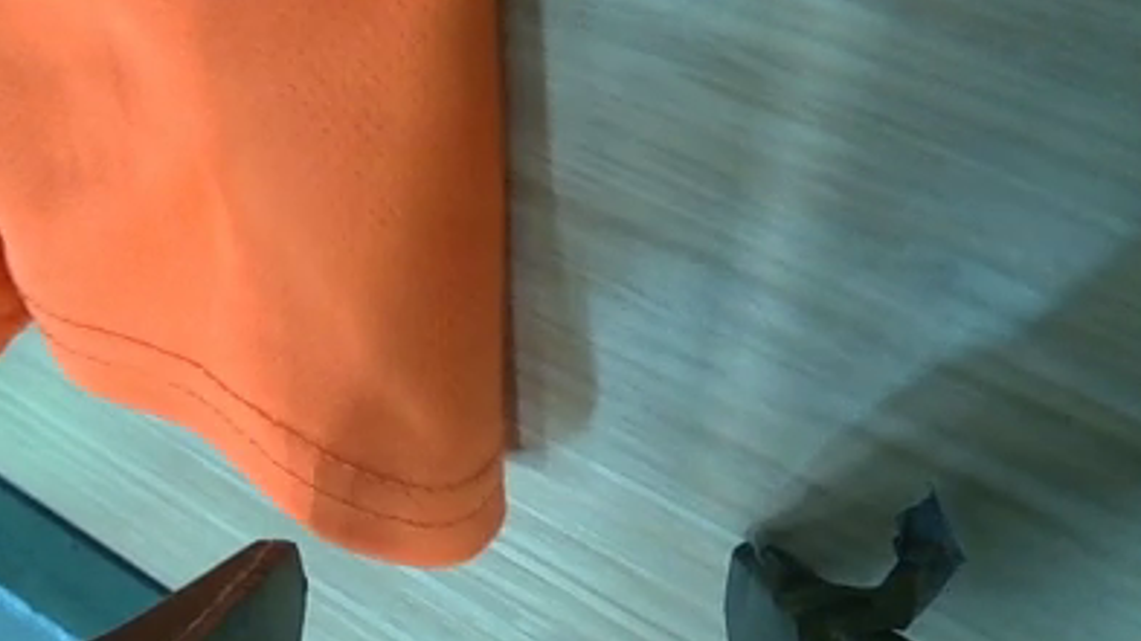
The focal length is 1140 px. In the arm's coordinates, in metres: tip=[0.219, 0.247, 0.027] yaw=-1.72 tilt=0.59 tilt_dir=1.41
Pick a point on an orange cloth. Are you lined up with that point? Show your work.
Orange cloth: pixel (100, 27)
Spot straight below the gripper: (582, 476)
Gap right in the picture ≈ -0.059 m
Gap up in the picture ≈ 0.056 m
Picture right, in the arm's axes = (cos(yaw), sin(yaw)) = (cos(-1.72), sin(-1.72)) = (-0.149, -0.989)
Picture up, in the arm's axes = (-sin(yaw), cos(yaw)) = (0.989, -0.149)
Move = gap right * picture right + gap up * picture up = -0.059 * (-0.149, -0.989) + 0.056 * (0.989, -0.149) = (0.064, 0.050) m
Target = tip + move = (0.219, 0.247) + (0.064, 0.050) = (0.283, 0.297) m
Length of the move = sqrt(0.064^2 + 0.050^2) = 0.081 m
Lined up (within 0.02 m)? 0.081 >= 0.02, so no
